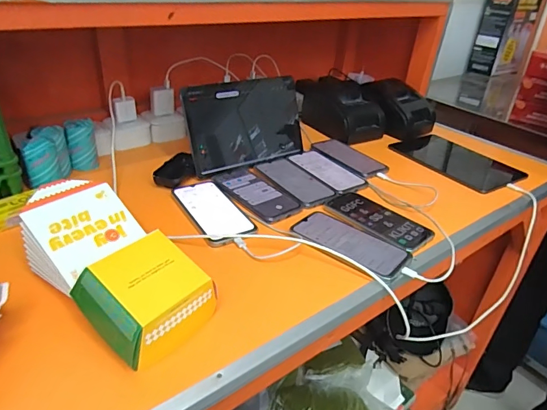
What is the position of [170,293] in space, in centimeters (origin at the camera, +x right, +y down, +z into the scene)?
(-10.4, 8.9, 41.8)

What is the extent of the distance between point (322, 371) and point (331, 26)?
951mm

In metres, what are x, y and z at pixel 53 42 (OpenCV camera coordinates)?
(-0.470, -0.347, 0.885)

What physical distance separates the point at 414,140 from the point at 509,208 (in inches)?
13.83

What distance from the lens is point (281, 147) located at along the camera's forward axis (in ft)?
2.82

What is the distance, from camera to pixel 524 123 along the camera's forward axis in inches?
47.18

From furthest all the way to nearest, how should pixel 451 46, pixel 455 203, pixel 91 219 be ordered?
1. pixel 451 46
2. pixel 455 203
3. pixel 91 219

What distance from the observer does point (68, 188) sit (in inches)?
20.02

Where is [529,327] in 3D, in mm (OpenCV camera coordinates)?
(746, 356, 1191)

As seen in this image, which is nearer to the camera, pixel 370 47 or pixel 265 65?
pixel 265 65

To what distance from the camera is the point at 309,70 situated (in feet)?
3.93

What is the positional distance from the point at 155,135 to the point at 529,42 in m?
1.66

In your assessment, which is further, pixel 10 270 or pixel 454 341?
pixel 454 341

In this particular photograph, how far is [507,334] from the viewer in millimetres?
1184

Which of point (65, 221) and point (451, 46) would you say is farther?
point (451, 46)

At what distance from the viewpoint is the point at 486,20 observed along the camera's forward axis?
1645 mm

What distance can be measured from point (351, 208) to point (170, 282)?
362 millimetres

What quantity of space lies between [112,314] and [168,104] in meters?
0.60

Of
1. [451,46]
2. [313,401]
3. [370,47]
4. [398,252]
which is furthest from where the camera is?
[451,46]

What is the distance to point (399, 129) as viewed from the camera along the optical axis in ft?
3.27

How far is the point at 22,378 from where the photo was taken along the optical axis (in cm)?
40.8

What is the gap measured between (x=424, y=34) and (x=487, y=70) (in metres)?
0.82

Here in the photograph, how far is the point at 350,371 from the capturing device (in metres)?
1.01
